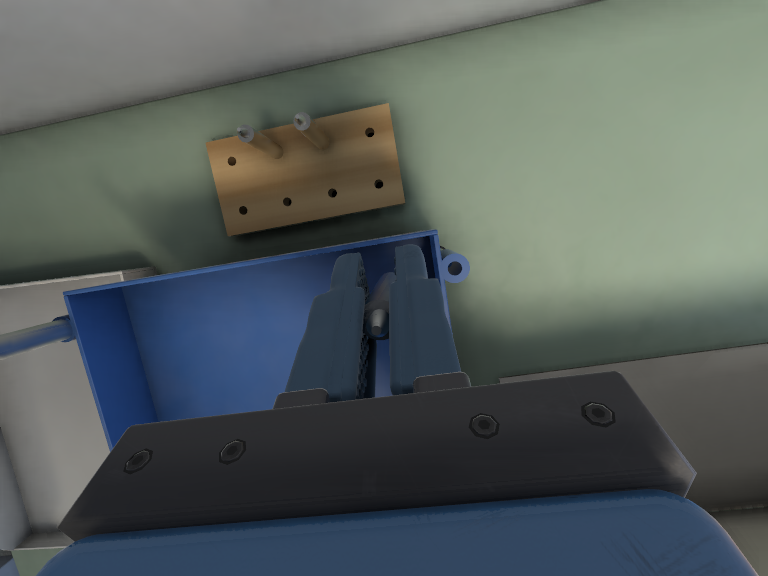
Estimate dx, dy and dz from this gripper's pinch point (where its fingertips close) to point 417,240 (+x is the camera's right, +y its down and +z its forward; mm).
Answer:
(25, -30, 110)

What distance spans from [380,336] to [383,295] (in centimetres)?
1.8

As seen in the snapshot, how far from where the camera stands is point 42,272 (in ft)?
1.384

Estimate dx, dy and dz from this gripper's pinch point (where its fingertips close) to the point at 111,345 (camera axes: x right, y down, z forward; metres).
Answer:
(-0.202, 0.047, 0.114)

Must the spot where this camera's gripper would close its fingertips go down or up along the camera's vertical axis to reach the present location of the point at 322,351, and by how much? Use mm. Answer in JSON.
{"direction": "down", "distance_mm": 21}

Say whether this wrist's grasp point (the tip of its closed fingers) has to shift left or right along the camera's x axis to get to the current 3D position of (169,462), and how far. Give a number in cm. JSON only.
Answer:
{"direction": "left", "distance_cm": 3.7}

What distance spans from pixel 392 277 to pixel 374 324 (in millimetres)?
64

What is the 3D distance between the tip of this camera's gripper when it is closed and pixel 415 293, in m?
0.043

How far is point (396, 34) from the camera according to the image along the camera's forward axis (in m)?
0.340

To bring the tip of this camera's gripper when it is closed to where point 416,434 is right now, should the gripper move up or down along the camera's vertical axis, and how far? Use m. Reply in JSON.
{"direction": "down", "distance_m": 0.028}

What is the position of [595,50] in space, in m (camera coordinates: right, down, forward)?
(0.203, -0.228, 0.346)

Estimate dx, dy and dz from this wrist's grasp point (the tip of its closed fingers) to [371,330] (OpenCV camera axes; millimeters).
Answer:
(-3, 17, -45)

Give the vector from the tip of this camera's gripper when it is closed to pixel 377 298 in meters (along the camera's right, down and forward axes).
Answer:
(-0.002, 0.008, -0.033)

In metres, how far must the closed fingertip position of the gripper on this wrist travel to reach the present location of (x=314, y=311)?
0.047

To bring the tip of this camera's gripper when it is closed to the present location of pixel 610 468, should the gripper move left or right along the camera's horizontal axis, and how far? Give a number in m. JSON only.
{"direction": "right", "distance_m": 0.032}

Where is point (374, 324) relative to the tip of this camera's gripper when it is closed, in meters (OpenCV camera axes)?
(-0.003, 0.015, -0.045)

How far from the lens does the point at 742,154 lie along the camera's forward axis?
0.351 metres

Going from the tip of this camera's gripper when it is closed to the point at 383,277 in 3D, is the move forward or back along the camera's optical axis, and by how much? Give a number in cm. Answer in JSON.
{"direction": "forward", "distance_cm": 1.9}

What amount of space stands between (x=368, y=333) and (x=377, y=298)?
0.040 feet

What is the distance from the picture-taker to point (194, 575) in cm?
4.7
